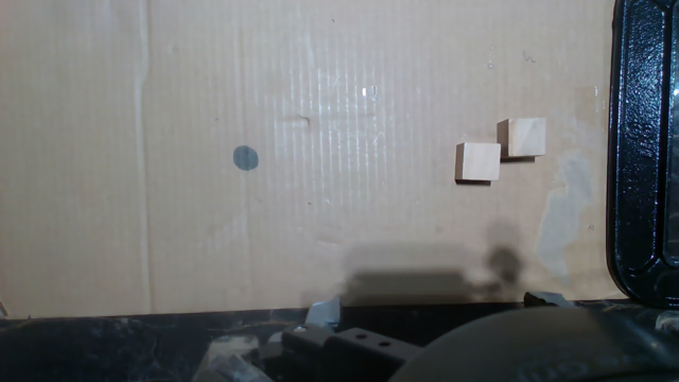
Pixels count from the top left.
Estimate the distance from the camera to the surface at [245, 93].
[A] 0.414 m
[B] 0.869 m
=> [A]
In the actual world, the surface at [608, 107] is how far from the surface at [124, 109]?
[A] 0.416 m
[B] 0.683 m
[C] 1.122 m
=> [A]
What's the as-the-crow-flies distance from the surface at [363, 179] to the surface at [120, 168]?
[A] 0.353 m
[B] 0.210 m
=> [B]
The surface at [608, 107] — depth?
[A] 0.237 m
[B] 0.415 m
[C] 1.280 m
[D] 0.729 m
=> [B]
